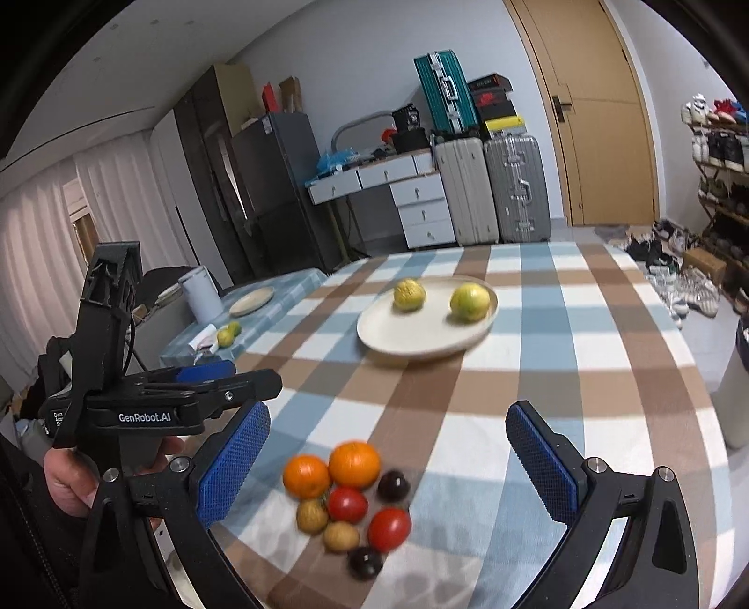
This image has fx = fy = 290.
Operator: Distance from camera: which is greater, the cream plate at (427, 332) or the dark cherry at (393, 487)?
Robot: The cream plate
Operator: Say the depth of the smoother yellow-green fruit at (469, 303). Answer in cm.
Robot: 35.2 centimeters
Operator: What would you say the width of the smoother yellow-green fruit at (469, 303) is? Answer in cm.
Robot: 5.0 centimeters
